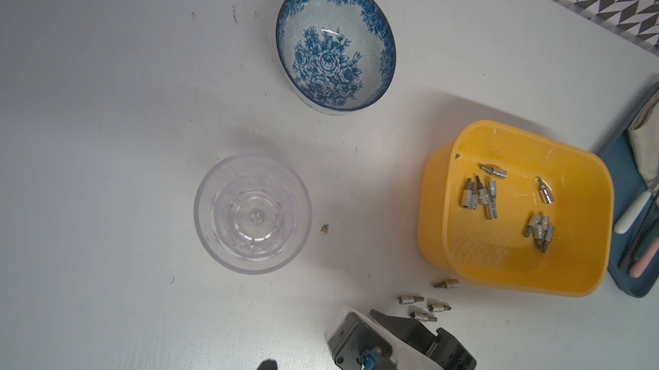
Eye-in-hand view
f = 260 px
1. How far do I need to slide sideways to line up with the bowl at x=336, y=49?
Right: 1.4 inches.
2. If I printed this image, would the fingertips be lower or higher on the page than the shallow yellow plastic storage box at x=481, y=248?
Lower.
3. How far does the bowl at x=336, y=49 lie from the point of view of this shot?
11.1 inches.
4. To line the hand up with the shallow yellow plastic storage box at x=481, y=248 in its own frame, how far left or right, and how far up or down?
Right: 9.4 inches, down: 4.2 inches.
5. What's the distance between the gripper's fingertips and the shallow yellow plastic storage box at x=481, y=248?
13.7 inches.
